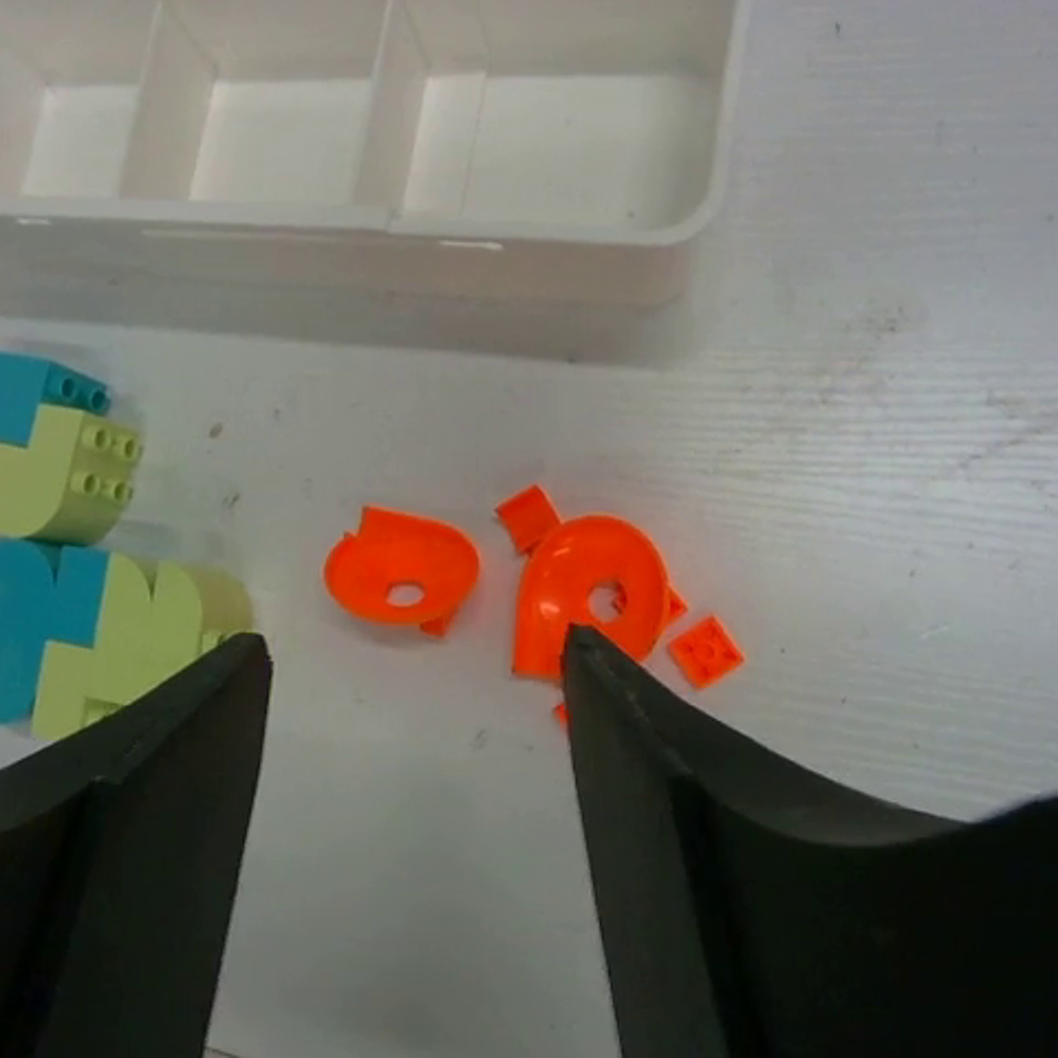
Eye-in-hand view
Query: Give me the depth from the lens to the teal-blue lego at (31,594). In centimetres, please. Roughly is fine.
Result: Looks like 29 cm.
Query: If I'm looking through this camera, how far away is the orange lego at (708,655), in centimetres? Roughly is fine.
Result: It's 25 cm away.
